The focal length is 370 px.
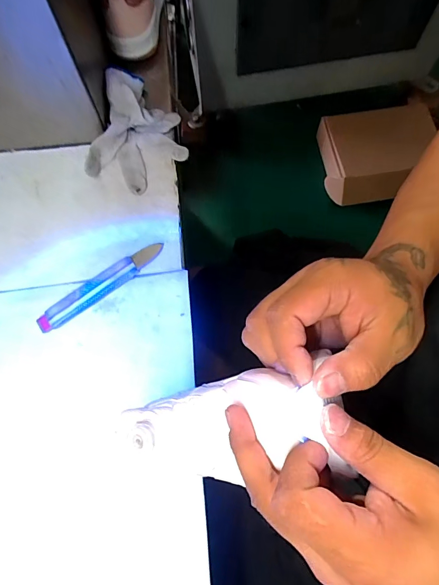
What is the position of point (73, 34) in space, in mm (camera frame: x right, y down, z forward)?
(-182, -321, 464)

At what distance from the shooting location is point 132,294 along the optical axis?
0.44 m

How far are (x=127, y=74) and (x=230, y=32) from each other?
699 millimetres

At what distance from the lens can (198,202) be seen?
1.35 m

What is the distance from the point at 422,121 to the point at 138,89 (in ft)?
3.88

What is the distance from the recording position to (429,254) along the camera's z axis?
278 mm

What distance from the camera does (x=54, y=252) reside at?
0.46 m

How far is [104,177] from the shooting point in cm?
49.0

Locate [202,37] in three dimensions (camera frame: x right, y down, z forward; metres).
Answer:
(-0.047, -0.702, 1.027)

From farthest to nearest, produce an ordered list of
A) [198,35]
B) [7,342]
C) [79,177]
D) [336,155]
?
[336,155] > [198,35] > [79,177] > [7,342]

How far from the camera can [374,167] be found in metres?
1.23

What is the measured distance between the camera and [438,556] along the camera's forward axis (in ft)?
0.58

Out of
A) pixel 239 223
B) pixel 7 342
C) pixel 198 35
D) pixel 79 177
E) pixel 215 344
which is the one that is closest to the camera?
pixel 7 342

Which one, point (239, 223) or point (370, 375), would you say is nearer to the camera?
point (370, 375)

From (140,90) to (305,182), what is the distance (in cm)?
105.6

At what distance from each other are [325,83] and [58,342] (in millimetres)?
1226

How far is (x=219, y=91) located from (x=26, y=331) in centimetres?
105.3

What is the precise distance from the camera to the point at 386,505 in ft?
0.64

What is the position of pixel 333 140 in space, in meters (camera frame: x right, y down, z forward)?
(0.356, -0.477, 1.170)

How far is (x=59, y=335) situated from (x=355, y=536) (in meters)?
0.37

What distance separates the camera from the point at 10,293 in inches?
17.48

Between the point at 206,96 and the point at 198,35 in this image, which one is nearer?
the point at 198,35

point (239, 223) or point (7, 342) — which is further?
point (239, 223)
